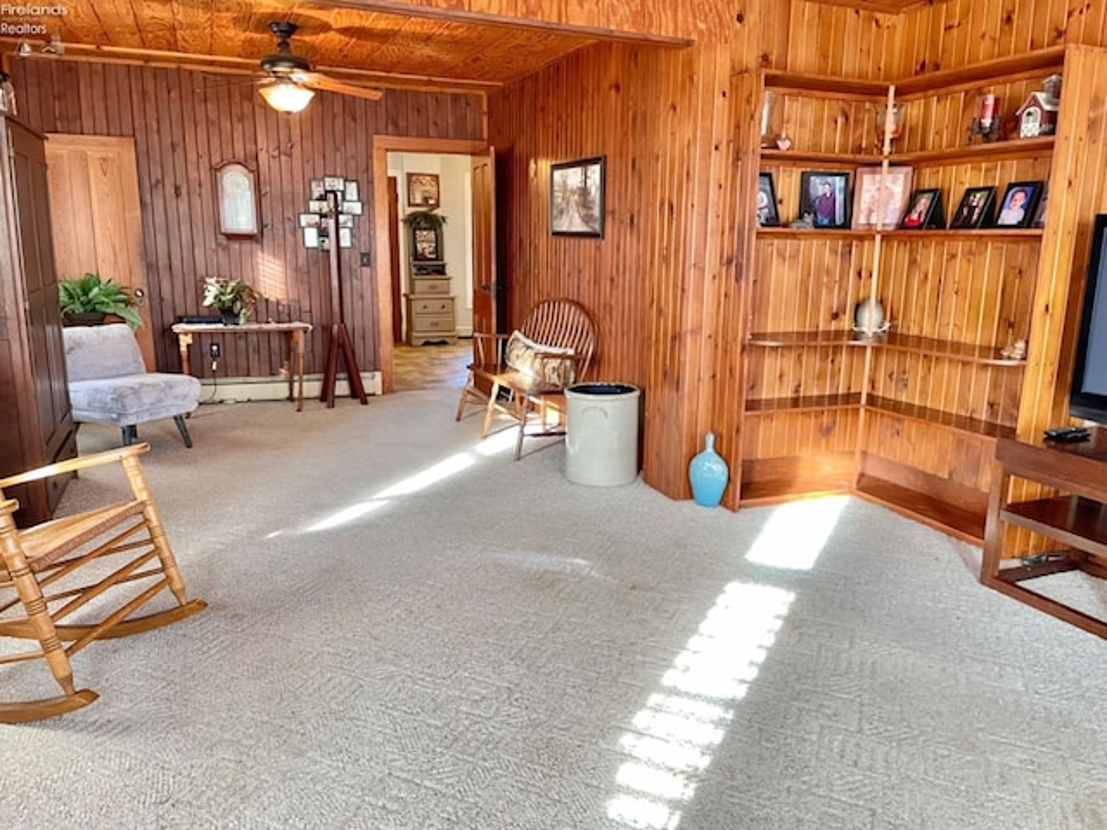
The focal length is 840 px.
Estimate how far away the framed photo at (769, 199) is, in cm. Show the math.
Edges: (768, 172), (768, 227)
Physical size ≈ 27.5 cm
Size in pixels = 227 - 172 = 55 px
Distance from the camera = focal length * physical size / size in pixels = 840 * 27.5 / 55 = 420.0 cm
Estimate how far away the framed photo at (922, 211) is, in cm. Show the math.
Edges: (899, 224), (945, 224)
Physical size ≈ 22.3 cm
Size in pixels = 945 - 899 = 46 px
Distance from the camera = focal length * physical size / size in pixels = 840 * 22.3 / 46 = 407.2 cm
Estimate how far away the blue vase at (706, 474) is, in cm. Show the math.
Edges: (709, 431), (709, 508)
Physical size ≈ 38.4 cm
Size in pixels = 508 - 431 = 77 px
Distance from the camera = focal length * physical size / size in pixels = 840 * 38.4 / 77 = 418.9 cm
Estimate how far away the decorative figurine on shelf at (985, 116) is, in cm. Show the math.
Edges: (989, 91), (982, 142)
Physical size ≈ 22.4 cm
Size in pixels = sqrt((989 - 982)^2 + (142 - 91)^2) = 51 px
Distance from the camera = focal length * physical size / size in pixels = 840 * 22.4 / 51 = 368.9 cm
